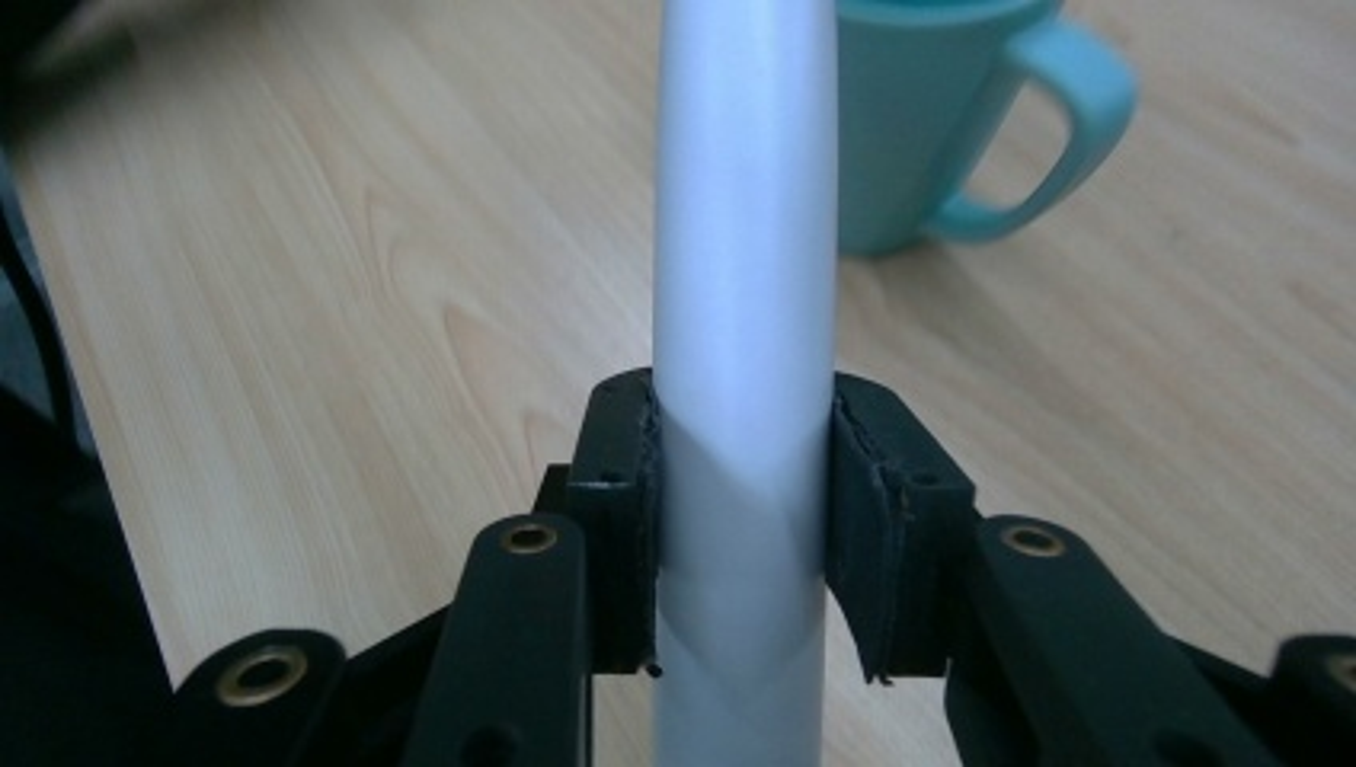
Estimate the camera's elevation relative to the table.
The camera is at 8.2 inches.
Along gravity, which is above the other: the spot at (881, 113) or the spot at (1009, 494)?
The spot at (881, 113) is higher.
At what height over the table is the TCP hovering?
I'd estimate 4.1 inches.
